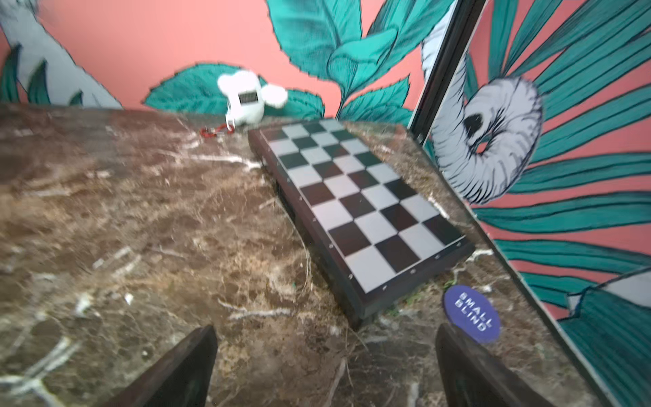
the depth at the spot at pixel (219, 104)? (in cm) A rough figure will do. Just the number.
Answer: 43
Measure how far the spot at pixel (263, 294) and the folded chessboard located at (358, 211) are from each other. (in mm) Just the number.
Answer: 120
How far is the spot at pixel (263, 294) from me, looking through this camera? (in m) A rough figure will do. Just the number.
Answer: 0.20
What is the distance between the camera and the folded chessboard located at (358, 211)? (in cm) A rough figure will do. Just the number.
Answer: 24
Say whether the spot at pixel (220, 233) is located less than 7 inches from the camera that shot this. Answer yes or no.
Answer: no
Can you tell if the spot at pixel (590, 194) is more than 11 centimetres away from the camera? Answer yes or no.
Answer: yes
